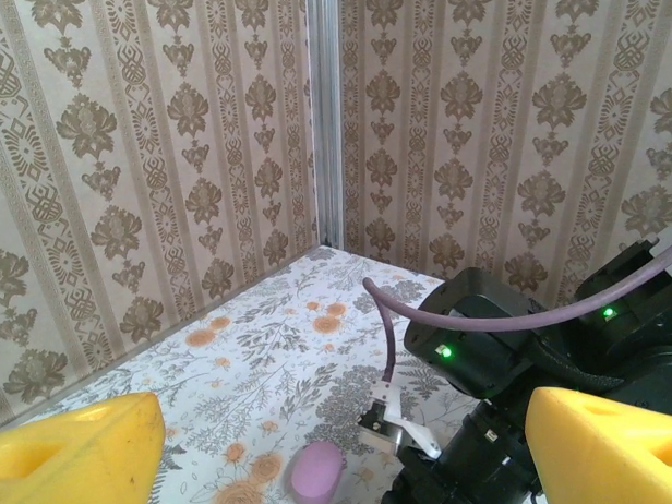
Estimate the distance between the camera and point (229,156).
67.5 cm
dist the pink charging case near (315,474) to point (138,99)?
48.4 cm
i need the depth for the pink charging case near (315,474)
38.0 cm
Along the viewing direction, how far away is point (138,99)?
53.6 cm
What's the as-the-crow-flies distance from point (499,267) to point (35,155)?
68.2 cm
Which one is less deep in the scene, point (633,81) or point (499,267)?
point (633,81)
